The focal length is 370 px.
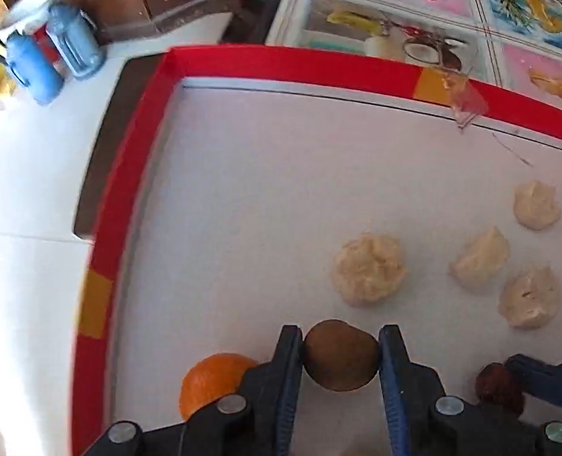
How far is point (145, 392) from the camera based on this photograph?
0.126m

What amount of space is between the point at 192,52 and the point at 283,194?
8.1cm

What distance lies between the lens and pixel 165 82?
0.156 metres

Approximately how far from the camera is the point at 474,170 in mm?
157

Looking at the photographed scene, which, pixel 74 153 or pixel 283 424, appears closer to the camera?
pixel 283 424

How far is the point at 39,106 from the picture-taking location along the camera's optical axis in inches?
47.22

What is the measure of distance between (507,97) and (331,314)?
0.440 feet

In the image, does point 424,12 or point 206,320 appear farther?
point 424,12

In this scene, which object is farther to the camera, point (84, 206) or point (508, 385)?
point (84, 206)

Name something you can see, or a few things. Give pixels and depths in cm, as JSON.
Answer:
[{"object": "date", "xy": [499, 384], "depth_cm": 10.8}, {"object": "brown kiwi", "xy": [340, 355], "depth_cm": 10.6}, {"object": "picture-tiled table", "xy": [549, 32], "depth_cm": 20.8}, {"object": "orange", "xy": [212, 382], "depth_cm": 9.3}, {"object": "white red-edged tray", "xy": [283, 56], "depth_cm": 15.6}]

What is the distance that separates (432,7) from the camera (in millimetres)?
214

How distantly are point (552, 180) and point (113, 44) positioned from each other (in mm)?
1592

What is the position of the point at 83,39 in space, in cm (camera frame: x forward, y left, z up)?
(107.0, 75.5, 68.8)

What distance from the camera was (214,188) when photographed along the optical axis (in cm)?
15.5

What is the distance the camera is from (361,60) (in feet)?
0.494

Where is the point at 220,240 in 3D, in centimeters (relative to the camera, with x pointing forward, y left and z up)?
(14.7, 2.5, -0.5)

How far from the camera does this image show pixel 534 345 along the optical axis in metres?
0.125

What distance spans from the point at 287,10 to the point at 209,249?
158mm
